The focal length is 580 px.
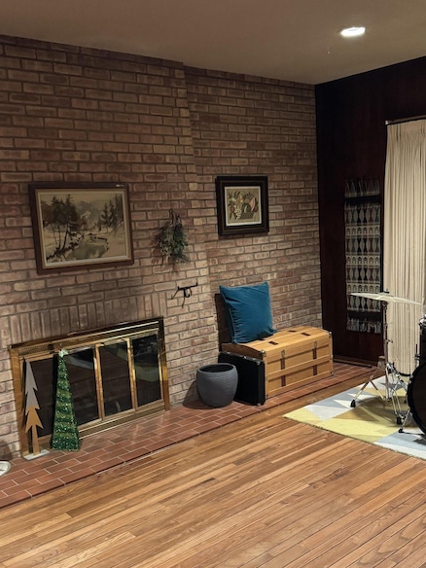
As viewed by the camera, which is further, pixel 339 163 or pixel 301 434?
pixel 339 163

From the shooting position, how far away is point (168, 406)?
4.58 meters

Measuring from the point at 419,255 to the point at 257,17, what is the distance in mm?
2496

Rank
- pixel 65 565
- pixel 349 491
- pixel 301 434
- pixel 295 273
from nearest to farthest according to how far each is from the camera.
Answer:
pixel 65 565 < pixel 349 491 < pixel 301 434 < pixel 295 273

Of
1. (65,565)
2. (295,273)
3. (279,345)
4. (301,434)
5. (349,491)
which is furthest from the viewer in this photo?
(295,273)

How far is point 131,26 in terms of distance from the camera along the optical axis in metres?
3.65

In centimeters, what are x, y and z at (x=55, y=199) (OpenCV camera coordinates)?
(-105, -56, 391)

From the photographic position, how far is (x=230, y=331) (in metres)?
5.11

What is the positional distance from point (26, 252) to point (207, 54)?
2.01m

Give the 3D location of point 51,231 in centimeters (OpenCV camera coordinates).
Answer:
(-108, -34, 390)

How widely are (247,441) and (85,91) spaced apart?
264 cm

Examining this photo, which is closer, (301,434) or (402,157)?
(301,434)

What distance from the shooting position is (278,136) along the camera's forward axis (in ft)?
18.1

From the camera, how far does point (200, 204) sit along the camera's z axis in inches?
194

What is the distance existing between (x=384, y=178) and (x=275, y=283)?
1.38m

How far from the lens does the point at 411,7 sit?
3.58 meters

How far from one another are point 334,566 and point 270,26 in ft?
10.4

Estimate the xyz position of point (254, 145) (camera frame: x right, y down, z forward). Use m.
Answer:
(0.38, -1.26, 5.34)

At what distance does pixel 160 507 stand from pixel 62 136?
2.46m

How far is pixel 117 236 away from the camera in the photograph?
13.9 ft

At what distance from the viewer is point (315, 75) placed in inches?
211

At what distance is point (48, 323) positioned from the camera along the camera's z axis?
390cm

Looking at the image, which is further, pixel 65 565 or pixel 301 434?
pixel 301 434
